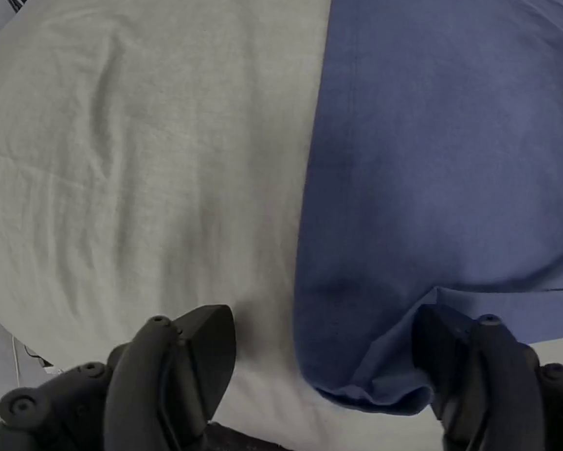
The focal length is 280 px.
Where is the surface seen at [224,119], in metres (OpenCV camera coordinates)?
(-0.029, -0.050, 0.125)

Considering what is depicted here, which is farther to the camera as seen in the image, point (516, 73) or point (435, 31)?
point (435, 31)

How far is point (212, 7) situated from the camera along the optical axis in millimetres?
150

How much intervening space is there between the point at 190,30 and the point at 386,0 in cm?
15.8

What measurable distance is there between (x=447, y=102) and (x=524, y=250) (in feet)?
0.38

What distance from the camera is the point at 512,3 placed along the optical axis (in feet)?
0.45

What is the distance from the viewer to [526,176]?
0.14 m

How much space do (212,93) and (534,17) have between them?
30.6 cm

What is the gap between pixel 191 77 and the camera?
5.24 inches

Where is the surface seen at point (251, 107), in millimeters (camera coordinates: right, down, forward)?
(-16, -56, 125)

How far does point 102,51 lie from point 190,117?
11.7cm

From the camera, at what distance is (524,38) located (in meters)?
0.13

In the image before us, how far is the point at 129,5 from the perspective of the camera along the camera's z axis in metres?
0.17

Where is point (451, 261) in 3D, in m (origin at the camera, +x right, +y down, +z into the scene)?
(0.098, 0.024, 0.141)

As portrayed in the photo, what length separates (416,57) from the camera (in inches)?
5.97

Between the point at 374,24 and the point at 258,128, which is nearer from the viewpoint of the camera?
the point at 258,128

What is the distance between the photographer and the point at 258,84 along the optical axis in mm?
127

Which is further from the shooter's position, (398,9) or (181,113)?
(398,9)

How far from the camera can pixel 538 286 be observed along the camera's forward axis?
5.10 inches

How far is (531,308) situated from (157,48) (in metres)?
0.30

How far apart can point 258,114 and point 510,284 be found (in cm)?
18.3
